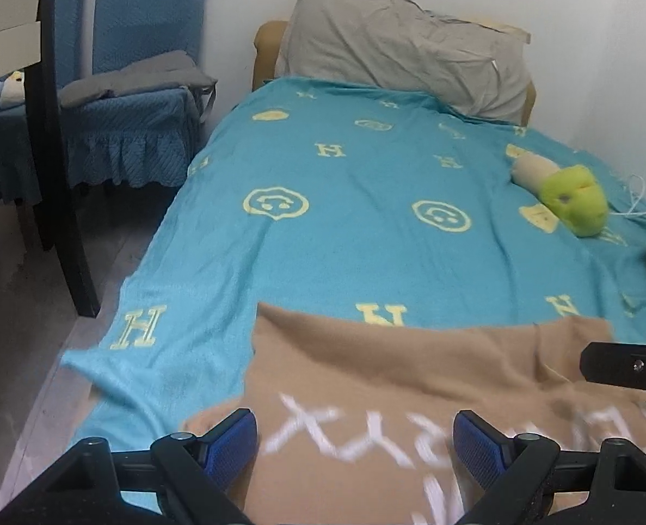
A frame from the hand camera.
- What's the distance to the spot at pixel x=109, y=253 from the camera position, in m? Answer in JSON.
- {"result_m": 1.019}
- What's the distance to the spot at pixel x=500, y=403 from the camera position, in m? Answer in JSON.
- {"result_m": 0.220}
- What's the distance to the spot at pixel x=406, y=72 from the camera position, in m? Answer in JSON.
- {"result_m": 0.944}
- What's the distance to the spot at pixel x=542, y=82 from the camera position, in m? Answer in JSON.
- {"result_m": 1.154}
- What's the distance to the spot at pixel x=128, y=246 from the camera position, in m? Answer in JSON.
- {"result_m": 1.051}
